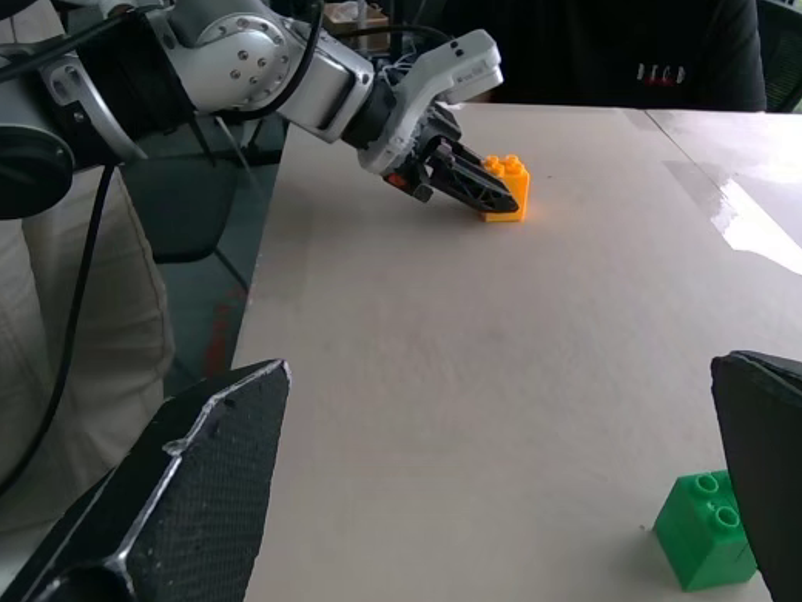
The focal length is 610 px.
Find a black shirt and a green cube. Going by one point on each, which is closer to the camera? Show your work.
Black shirt: at (663, 39), depth ≈ 80.7 cm
Green cube: at (697, 525), depth ≈ 23.7 cm
Depths: 23.7 < 80.7
Answer: green cube
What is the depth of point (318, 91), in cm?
39.2
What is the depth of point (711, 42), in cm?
80.3
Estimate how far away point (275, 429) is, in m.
0.096
